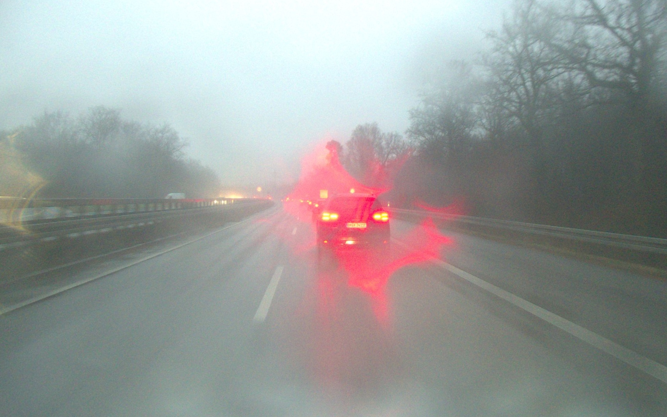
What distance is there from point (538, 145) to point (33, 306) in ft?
200

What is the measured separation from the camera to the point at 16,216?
1262 cm

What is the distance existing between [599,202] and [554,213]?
388cm

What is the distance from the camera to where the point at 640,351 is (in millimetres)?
6129

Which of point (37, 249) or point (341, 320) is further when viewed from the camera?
point (37, 249)

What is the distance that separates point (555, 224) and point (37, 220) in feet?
72.2

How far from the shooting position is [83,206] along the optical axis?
16497 millimetres

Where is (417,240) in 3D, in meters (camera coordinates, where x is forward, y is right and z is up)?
(13.74, 1.95, -0.70)

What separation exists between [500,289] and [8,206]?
9.75m

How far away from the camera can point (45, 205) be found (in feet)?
44.7

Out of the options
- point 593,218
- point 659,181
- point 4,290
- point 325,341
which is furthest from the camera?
point 593,218

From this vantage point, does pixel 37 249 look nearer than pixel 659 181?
Yes

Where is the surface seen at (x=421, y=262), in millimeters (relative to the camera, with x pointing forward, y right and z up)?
(13651, 2019, -1182)

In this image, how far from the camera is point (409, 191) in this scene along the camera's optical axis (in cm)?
1357

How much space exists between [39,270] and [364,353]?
24.5 feet

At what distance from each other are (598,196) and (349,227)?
15168 mm

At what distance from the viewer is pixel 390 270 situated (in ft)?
44.5

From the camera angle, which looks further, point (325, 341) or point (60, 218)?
point (60, 218)

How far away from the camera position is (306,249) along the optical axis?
13634mm

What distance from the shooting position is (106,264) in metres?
14.3

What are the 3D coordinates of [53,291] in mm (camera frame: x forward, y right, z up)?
(9668, -4526, -1276)

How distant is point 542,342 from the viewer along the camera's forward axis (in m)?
6.22

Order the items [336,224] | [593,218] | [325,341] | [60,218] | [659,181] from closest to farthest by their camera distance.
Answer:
1. [325,341]
2. [336,224]
3. [60,218]
4. [659,181]
5. [593,218]
